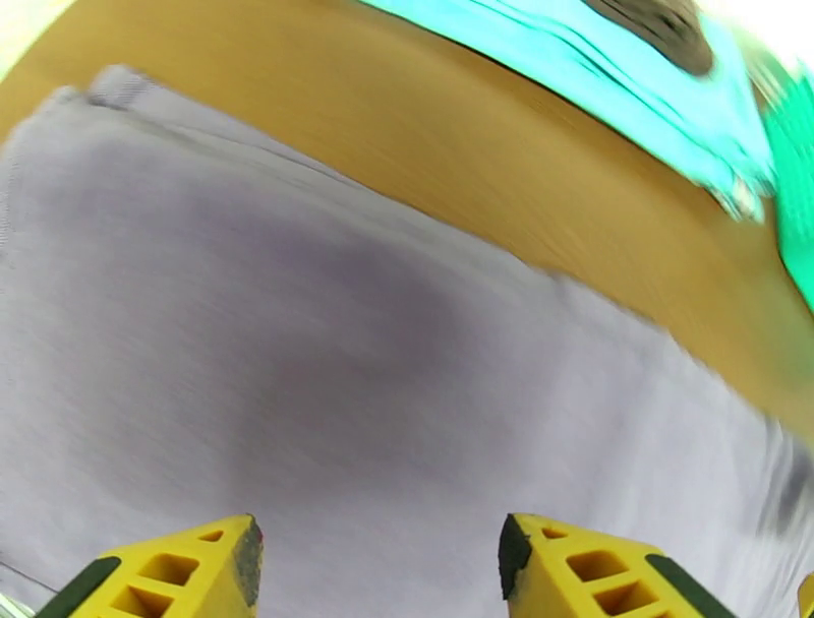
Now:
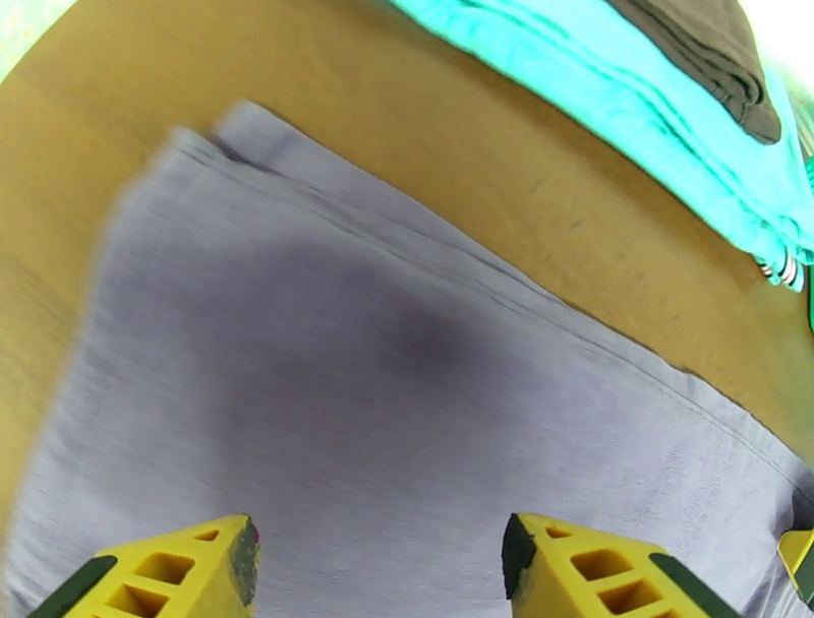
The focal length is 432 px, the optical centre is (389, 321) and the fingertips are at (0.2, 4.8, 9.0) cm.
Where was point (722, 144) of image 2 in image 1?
[649, 75]
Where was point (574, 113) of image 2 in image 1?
[494, 54]
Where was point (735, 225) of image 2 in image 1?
[679, 154]
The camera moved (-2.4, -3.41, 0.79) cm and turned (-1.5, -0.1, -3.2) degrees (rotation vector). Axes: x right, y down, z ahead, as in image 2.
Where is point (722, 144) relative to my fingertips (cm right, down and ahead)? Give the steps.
Match in image 1: (649, 75)
Lens distortion: too large to triangulate
Estimated depth ~ 15.3 cm
Right of the camera ~ 17.5 cm
Down from the camera ~ -9.2 cm
Offset = (right, down, depth) - fingertips = (17.5, -9.2, 15.3) - (0.2, 4.8, 9.0) = (17.3, -14.0, 6.3) cm
Is that point where the fingertips would close? no
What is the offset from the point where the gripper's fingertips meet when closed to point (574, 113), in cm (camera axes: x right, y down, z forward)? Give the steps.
Match in image 1: (494, 54)
Lens distortion: too large to triangulate
Estimated depth ~ 15.0 cm
Right of the camera ~ 7.7 cm
Down from the camera ~ -8.7 cm
Offset = (right, down, depth) - fingertips = (7.7, -8.7, 15.0) - (0.2, 4.8, 9.0) = (7.5, -13.5, 6.0) cm
Is that point where the fingertips would close? no
